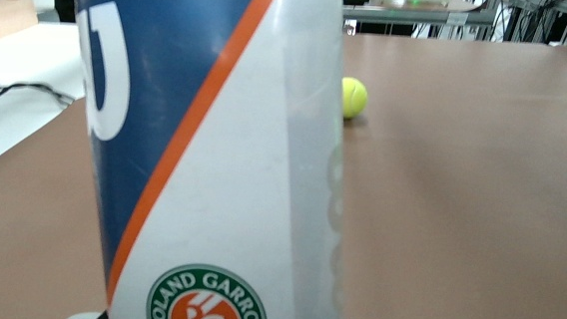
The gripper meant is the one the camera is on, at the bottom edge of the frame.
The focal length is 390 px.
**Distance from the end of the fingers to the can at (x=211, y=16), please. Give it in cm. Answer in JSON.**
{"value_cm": 13}

